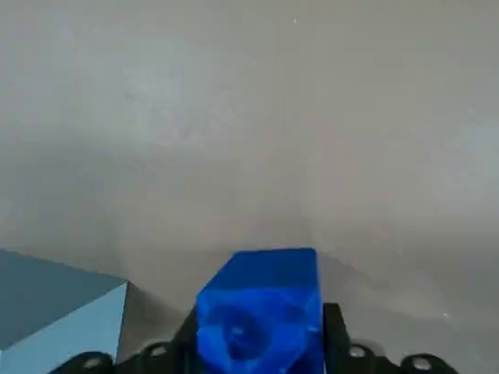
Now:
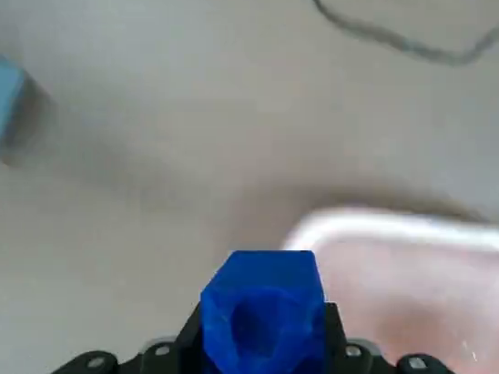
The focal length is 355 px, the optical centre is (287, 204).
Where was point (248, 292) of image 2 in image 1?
moved
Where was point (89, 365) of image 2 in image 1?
on the gripper
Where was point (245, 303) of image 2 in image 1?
moved
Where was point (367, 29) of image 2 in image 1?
out of view
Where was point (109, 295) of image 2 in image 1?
out of view
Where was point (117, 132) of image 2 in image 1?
hidden
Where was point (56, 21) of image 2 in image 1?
[174, 186]
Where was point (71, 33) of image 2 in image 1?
[206, 198]
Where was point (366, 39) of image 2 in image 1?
out of view
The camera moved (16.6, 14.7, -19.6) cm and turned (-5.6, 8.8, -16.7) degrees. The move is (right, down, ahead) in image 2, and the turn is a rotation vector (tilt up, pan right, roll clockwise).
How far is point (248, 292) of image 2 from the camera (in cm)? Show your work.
Same point in image 1: it moved, so can't triangulate
Depth by eye ≈ 13.0 cm
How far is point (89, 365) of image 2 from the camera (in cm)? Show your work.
Same point in image 1: it moves with the camera, so can't triangulate
Depth by eye ≈ 9.9 cm
